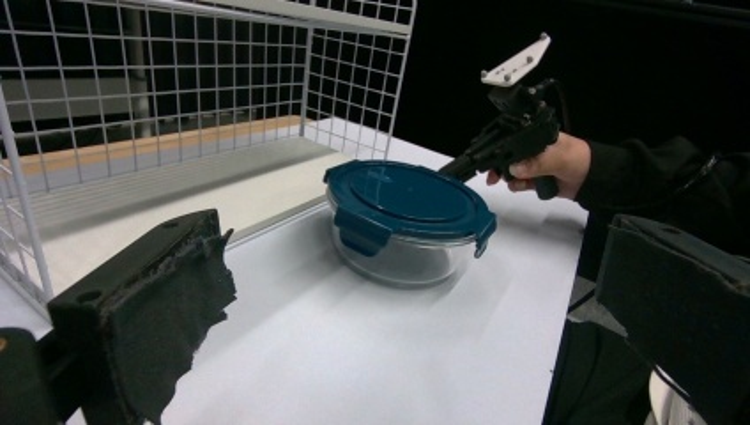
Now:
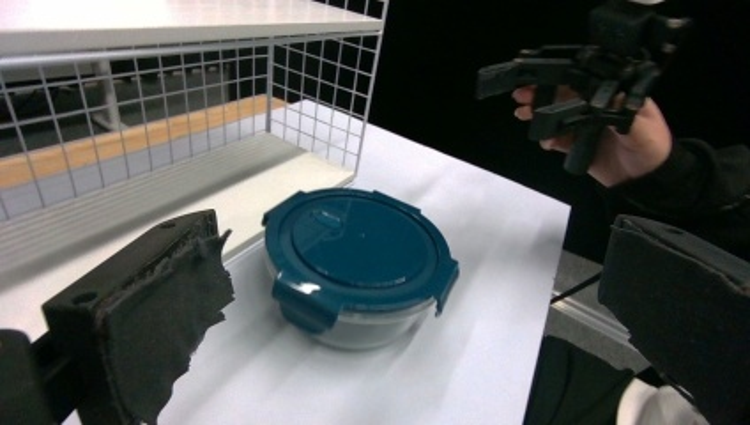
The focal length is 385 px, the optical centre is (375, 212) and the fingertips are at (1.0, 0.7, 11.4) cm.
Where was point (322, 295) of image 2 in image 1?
[378, 219]
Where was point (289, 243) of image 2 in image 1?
[348, 188]
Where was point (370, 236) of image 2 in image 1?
[416, 190]
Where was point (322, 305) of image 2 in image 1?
[379, 225]
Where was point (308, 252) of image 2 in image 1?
[365, 195]
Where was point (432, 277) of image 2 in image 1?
[472, 220]
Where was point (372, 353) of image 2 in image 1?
[417, 292]
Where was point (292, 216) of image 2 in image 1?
[347, 174]
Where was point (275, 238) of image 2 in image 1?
[336, 185]
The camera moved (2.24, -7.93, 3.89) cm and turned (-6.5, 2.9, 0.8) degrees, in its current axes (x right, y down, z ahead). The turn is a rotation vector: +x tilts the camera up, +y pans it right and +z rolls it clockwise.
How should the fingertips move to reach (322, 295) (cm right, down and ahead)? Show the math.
Same point in image 1: (378, 219)
Lens distortion: small
With the camera's turn undone = (378, 219) rotated by (6.5, -2.9, -0.8) degrees = (358, 175)
Parallax in y = 175 - 295 = -120 px
Pixels from centre = 175 - 212 = -37 px
Depth = (focal length * move down - pixels from centre * move ahead) / parallax = (385 * (-7.93) - (-37) * 3.89) / (-120) = (-3053.05 - (-143.93)) / (-120) = -2909.12 / (-120) = 24.2 cm
Right of the camera = (x - centre x) * depth / focal length = (322 - 375) * 24.2 / 385 = -3.3 cm
Down from the camera = (y - centre y) * depth / focal length = (295 - 212) * 24.2 / 385 = 5.2 cm
Offset = (right, down, depth) - fingertips = (-3.3, 5.2, 24.2) - (1.0, 0.7, 11.4) = (-4.3, 4.5, 12.8) cm
Would closing now pinch that exact spot? no
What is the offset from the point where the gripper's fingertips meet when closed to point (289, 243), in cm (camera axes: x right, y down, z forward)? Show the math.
Same point in image 1: (348, 188)
Lens distortion: small
With the camera's turn undone = (348, 188) rotated by (6.5, -2.9, -0.8) degrees = (327, 144)
Parallax in y = 144 - 243 = -99 px
Pixels from centre = 144 - 212 = -68 px
Depth = (focal length * move down - pixels from centre * move ahead) / parallax = (385 * (-7.93) - (-68) * 3.89) / (-99) = (-3053.05 - (-264.52)) / (-99) = -2788.53 / (-99) = 28.2 cm
Right of the camera = (x - centre x) * depth / focal length = (289 - 375) * 28.2 / 385 = -6.3 cm
Down from the camera = (y - centre y) * depth / focal length = (243 - 212) * 28.2 / 385 = 2.3 cm
Offset = (right, down, depth) - fingertips = (-6.3, 2.3, 28.2) - (1.0, 0.7, 11.4) = (-7.3, 1.6, 16.8) cm
Would closing now pinch that exact spot? no
